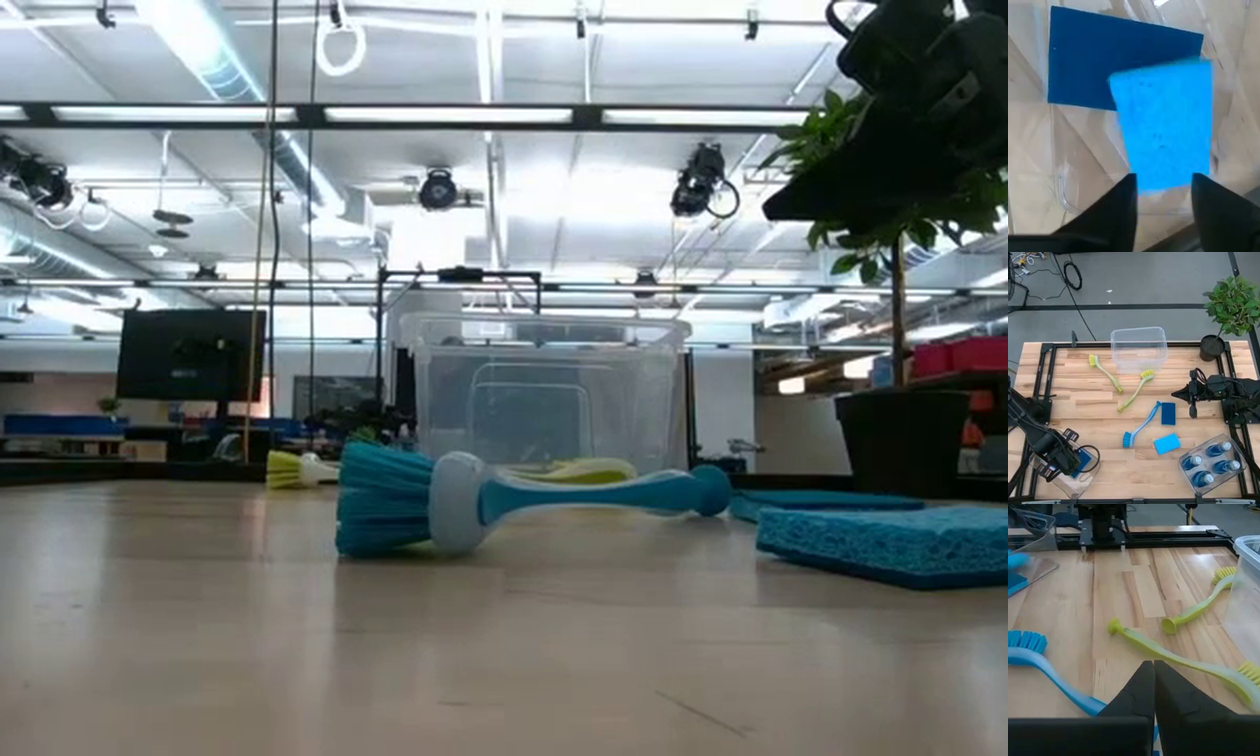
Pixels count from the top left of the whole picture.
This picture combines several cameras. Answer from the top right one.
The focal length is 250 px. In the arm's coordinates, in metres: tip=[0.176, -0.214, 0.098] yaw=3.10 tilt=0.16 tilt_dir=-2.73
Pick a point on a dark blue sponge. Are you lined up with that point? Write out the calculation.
Dark blue sponge: at (1094, 63)
Going straight down, the gripper lands at: (1143, 141)
Gap right in the picture: about -0.032 m
Gap up in the picture: about 0.053 m
Picture right, in the arm's axes = (cos(yaw), sin(yaw)) = (cos(3.10), sin(3.10)) = (-0.999, 0.042)
Picture up, in the arm's axes = (-sin(yaw), cos(yaw)) = (-0.042, -0.999)
Move = gap right * picture right + gap up * picture up = -0.032 * (-0.999, 0.042) + 0.053 * (-0.042, -0.999) = (0.030, -0.054) m
Target = tip + move = (0.176, -0.214) + (0.030, -0.054) = (0.206, -0.268) m
Length of the move = sqrt(0.030^2 + (-0.054)^2) = 0.062 m
Lined up (within 0.02 m)? 0.062 >= 0.02, so no
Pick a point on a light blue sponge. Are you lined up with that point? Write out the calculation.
Light blue sponge: at (1160, 128)
Going straight down, the gripper lands at: (1143, 141)
Gap right in the picture: about 0.012 m
Gap up in the picture: about 0.008 m
Picture right, in the arm's axes = (cos(yaw), sin(yaw)) = (cos(3.10), sin(3.10)) = (-0.999, 0.042)
Picture up, in the arm's axes = (-sin(yaw), cos(yaw)) = (-0.042, -0.999)
Move = gap right * picture right + gap up * picture up = 0.012 * (-0.999, 0.042) + 0.008 * (-0.042, -0.999) = (-0.012, -0.007) m
Target = tip + move = (0.176, -0.214) + (-0.012, -0.007) = (0.164, -0.221) m
Length of the move = sqrt((-0.012)^2 + (-0.007)^2) = 0.014 m
Lined up (within 0.02 m)? 0.014 < 0.02, so yes
